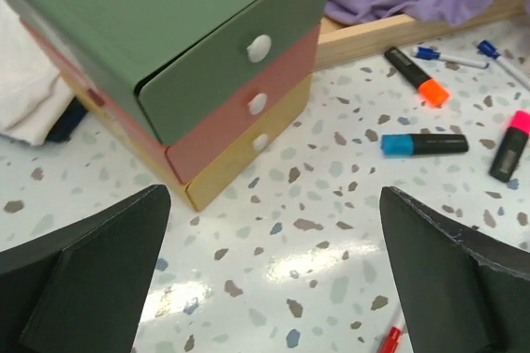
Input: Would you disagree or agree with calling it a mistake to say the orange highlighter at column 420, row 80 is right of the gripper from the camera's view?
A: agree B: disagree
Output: B
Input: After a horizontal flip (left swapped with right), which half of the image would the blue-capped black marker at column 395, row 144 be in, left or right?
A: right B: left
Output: B
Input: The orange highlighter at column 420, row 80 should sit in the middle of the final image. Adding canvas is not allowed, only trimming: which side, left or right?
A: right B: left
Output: B
